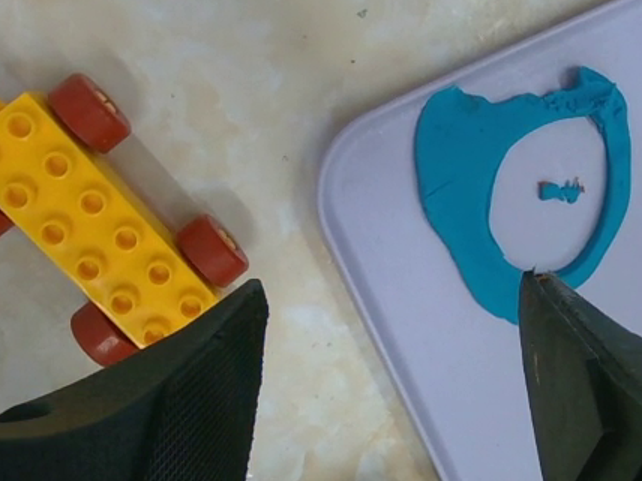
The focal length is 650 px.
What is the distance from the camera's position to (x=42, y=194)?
22.3cm

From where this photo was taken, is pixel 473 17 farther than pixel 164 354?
Yes

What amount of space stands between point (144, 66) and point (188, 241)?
6.7cm

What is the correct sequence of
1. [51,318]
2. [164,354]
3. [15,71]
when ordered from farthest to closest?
[51,318], [15,71], [164,354]

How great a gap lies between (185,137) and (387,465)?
16.7 centimetres

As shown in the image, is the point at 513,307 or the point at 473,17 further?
the point at 513,307

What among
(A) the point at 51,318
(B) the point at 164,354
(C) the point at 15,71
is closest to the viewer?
(B) the point at 164,354

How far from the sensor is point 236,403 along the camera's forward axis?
117 millimetres

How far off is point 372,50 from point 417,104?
0.028m

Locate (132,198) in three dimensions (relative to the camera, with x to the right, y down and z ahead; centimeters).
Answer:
(-6.6, -1.5, 23.9)

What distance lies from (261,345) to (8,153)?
12.6 cm

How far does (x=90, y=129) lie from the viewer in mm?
225

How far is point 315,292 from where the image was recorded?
0.890 feet

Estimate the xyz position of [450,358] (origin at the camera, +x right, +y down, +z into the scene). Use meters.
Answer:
(0.058, 0.052, 0.284)

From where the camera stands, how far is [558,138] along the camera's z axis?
26.5 centimetres

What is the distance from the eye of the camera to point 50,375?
0.266m

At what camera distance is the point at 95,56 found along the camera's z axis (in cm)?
24.2

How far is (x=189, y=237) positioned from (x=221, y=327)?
0.132 metres

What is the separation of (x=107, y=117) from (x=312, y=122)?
75 mm

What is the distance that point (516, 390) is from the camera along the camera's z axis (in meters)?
0.291

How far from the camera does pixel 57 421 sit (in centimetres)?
7.3

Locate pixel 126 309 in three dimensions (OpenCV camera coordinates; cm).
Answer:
(-6.6, 2.3, 23.4)

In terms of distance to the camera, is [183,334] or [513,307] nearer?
[183,334]
